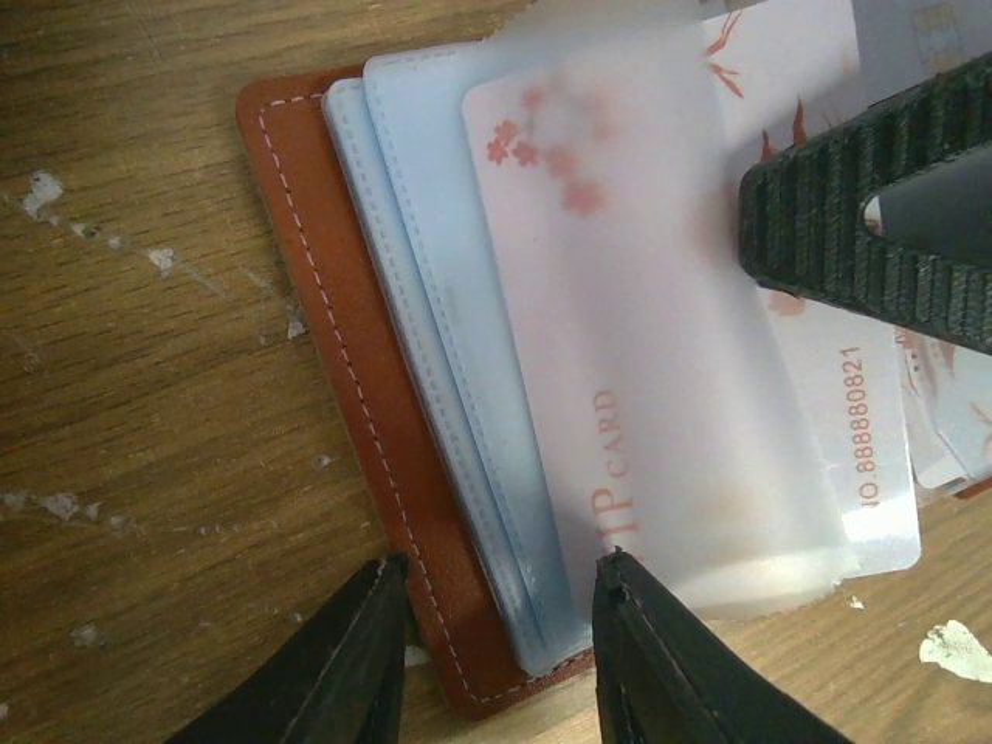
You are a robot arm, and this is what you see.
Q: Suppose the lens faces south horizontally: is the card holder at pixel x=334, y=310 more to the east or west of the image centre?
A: East
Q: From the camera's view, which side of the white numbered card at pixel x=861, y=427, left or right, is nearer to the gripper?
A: Left
